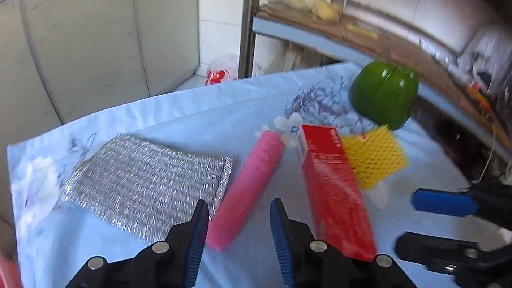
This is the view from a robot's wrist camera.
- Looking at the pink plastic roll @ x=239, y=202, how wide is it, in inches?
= 0.9
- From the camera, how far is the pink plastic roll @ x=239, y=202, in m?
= 0.154
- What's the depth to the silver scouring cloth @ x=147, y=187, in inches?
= 6.3
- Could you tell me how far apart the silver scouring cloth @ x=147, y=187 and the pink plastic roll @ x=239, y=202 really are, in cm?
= 7.2
